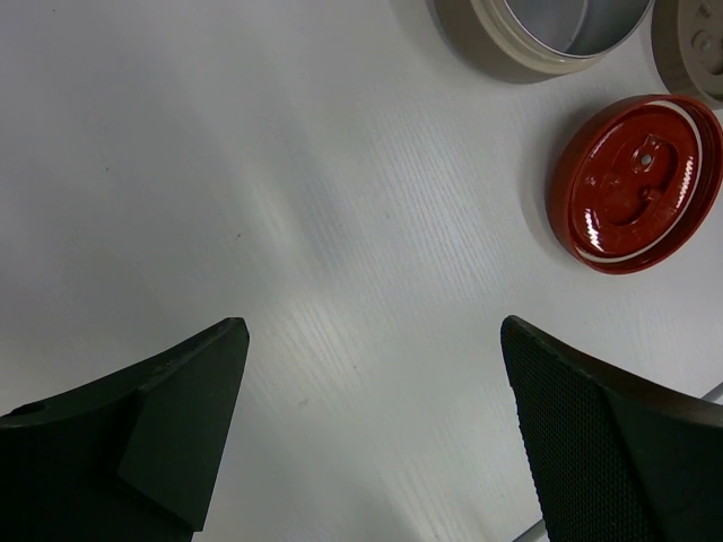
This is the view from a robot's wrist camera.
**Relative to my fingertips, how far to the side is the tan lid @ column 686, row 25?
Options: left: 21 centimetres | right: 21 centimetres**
right: 21 centimetres

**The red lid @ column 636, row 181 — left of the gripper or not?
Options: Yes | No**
No

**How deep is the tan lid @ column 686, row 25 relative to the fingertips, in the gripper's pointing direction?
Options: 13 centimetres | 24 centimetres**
24 centimetres

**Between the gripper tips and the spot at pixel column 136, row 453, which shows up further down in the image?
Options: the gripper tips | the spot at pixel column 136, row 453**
the spot at pixel column 136, row 453

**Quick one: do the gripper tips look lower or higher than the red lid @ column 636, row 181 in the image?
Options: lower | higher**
lower

